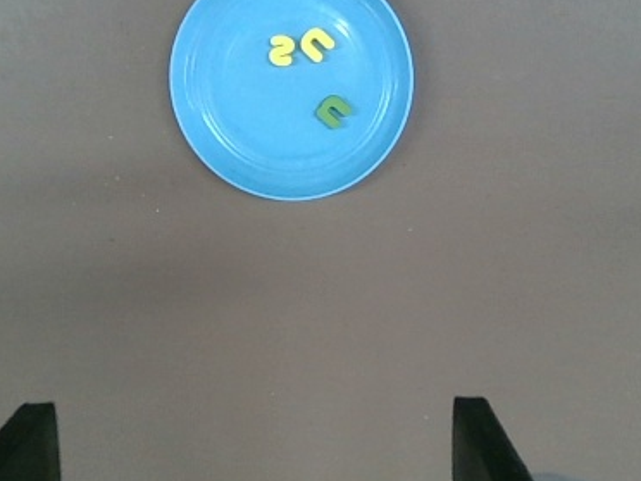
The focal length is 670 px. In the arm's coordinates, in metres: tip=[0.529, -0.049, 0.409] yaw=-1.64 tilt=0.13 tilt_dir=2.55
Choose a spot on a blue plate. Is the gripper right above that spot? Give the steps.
Blue plate: pixel (290, 128)
Spot straight below the gripper: (321, 138)
Gap right in the image ~ -0.026 m
Gap up in the image ~ 0.008 m
Image right, in the arm's axes = (cos(yaw), sin(yaw)) = (cos(-1.64), sin(-1.64)) = (-0.069, -0.998)
Image up, in the arm's axes = (-sin(yaw), cos(yaw)) = (0.998, -0.069)
Move = gap right * image right + gap up * image up = -0.026 * (-0.069, -0.998) + 0.008 * (0.998, -0.069) = (0.010, 0.025) m
New position = tip + move = (0.529, -0.049) + (0.010, 0.025) = (0.539, -0.024) m
Distance to move = sqrt(0.010**2 + 0.025**2) = 0.027 m
Lined up (within 0.02 m)? 0.027 >= 0.02, so no
